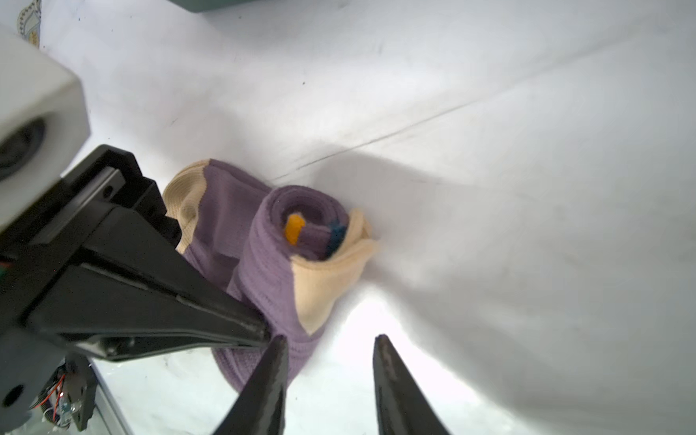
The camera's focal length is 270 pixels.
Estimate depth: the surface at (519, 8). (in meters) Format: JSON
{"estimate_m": 0.092}
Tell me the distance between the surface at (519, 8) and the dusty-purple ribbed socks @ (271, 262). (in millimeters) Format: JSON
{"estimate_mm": 120}
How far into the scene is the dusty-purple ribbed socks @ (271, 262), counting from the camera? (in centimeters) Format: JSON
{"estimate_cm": 9.4}
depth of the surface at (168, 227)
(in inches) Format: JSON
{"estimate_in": 5.9}
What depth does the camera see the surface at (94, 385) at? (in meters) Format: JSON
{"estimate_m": 0.299}
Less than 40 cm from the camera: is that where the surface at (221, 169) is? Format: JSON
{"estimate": true}
